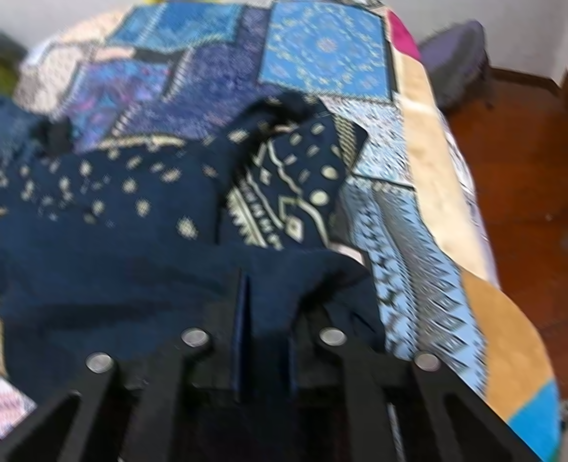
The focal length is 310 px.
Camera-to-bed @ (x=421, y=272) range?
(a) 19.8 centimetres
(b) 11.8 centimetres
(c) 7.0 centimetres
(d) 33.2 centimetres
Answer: (a)
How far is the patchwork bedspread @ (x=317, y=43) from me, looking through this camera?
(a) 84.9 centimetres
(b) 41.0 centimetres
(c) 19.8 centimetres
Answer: (b)
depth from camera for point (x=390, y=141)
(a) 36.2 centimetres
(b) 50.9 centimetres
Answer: (a)
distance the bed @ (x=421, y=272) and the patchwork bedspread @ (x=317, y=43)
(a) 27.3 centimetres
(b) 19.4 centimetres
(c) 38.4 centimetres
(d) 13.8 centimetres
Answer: (c)
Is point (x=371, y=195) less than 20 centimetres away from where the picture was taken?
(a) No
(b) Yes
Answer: (a)
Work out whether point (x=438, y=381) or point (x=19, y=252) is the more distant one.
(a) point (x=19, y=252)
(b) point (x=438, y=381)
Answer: (a)
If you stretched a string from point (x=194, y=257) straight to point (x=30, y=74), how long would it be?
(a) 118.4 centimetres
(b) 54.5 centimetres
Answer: (b)
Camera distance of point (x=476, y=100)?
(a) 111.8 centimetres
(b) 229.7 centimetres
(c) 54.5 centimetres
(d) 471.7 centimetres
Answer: (a)
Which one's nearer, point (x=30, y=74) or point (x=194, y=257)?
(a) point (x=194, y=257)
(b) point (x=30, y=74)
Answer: (a)
